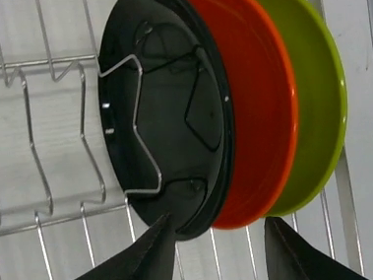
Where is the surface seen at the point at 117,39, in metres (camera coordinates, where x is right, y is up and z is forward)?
(-0.042, 0.062, 0.252)

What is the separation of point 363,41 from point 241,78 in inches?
8.18

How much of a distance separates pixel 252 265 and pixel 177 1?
0.758ft

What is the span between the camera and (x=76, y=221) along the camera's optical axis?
29.7 cm

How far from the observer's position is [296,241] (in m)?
0.11

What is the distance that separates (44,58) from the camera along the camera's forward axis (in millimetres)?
296

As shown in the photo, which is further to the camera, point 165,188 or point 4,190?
point 4,190

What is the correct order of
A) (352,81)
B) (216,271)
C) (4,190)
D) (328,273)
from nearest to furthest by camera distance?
(328,273)
(4,190)
(216,271)
(352,81)

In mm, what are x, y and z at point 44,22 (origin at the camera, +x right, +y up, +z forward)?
(-102, 85, 297)

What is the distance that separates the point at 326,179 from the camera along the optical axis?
0.20 m

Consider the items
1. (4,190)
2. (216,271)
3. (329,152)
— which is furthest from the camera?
(216,271)

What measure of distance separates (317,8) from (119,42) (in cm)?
20.0

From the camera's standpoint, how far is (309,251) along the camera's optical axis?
100mm

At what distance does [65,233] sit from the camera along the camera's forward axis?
0.967ft

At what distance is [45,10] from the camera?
0.30m

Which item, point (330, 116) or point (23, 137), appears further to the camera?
point (23, 137)

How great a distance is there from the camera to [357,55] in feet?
1.19

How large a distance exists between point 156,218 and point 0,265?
0.409 ft

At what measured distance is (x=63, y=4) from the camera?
0.30m

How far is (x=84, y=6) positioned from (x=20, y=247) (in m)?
0.18

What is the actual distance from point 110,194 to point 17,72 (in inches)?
4.32

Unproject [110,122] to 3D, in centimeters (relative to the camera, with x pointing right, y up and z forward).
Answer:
(-5.4, 1.2, 28.7)

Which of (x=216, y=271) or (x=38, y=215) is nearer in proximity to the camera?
(x=38, y=215)
